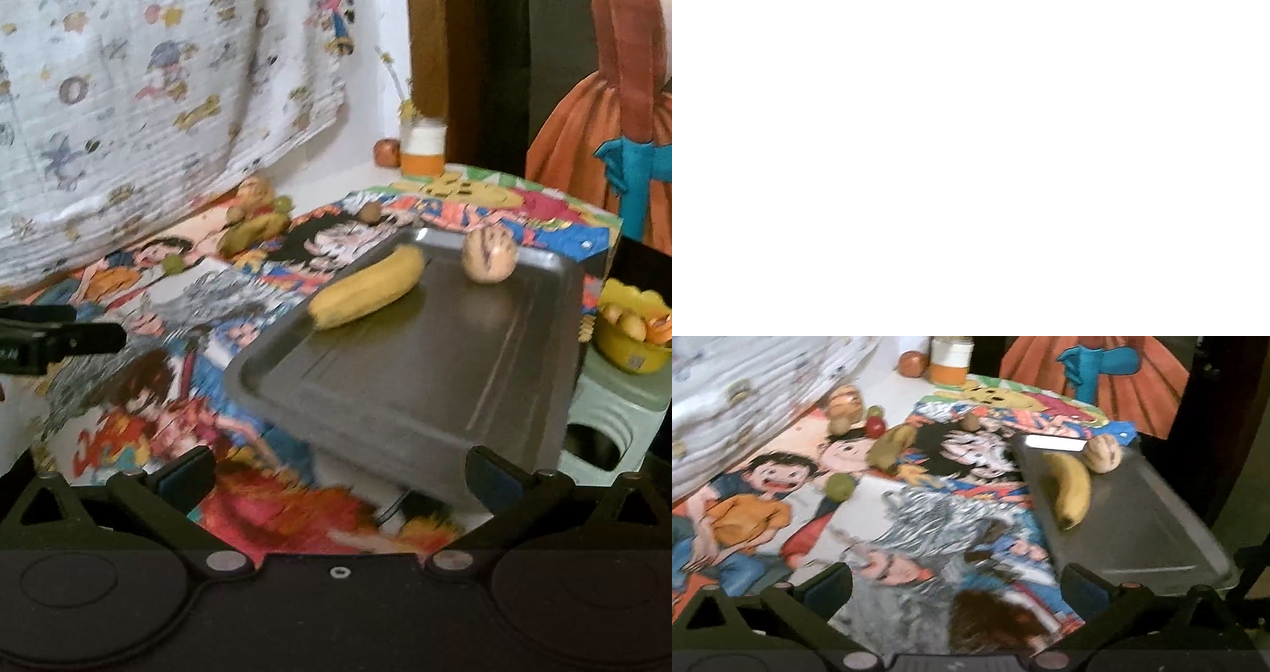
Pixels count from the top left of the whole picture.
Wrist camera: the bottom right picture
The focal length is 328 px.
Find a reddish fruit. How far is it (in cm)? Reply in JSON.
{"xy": [913, 364], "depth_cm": 66.6}
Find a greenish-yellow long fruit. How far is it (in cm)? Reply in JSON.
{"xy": [892, 445], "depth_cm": 32.4}
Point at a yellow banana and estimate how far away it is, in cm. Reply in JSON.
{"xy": [1070, 490], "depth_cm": 29.3}
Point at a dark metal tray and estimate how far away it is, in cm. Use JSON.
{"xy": [1151, 525], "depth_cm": 30.5}
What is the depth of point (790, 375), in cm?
30.6
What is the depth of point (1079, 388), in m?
0.91
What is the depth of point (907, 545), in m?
0.24
